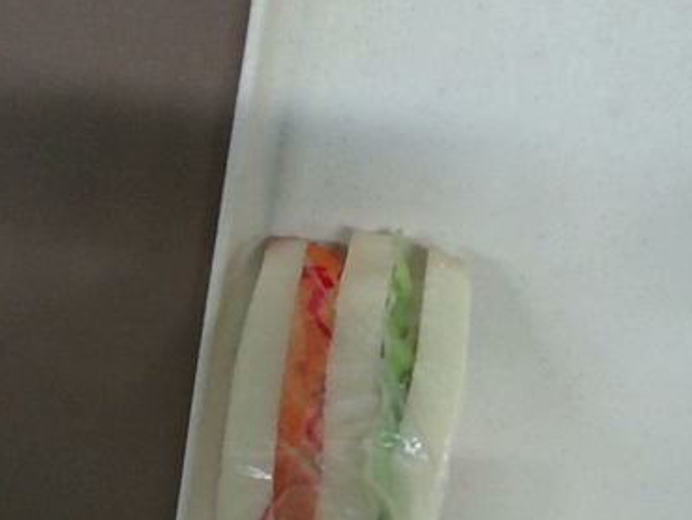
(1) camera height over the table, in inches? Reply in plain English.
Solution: The camera is at 7.9 inches.
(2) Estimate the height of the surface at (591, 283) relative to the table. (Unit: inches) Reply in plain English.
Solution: Its height is 0.0 inches.
